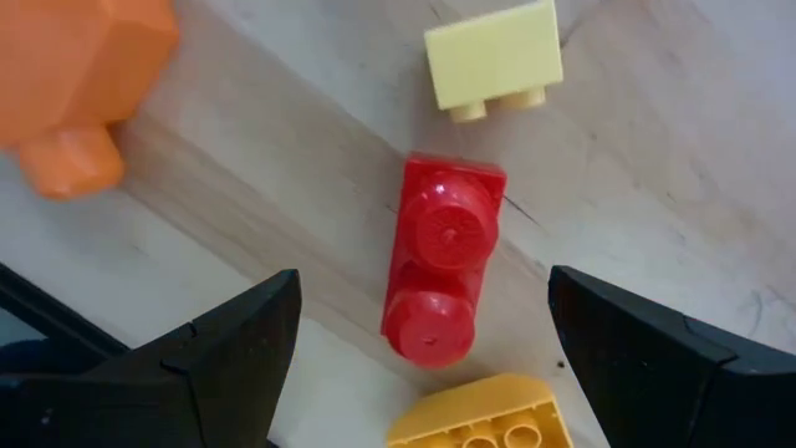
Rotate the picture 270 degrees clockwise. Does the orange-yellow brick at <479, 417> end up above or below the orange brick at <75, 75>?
Above
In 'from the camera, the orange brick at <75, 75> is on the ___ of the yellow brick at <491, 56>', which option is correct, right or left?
Left
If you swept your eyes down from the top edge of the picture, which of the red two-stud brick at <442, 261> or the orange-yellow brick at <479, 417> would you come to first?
The red two-stud brick
